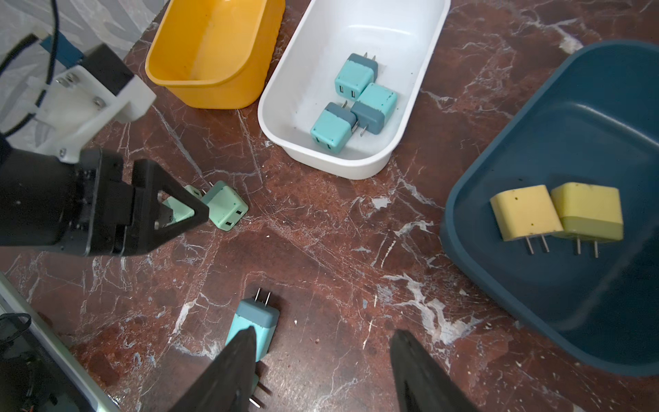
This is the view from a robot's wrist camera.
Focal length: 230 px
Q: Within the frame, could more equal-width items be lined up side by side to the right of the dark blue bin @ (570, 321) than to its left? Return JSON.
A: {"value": "no"}
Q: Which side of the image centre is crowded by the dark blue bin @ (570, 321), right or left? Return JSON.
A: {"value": "right"}
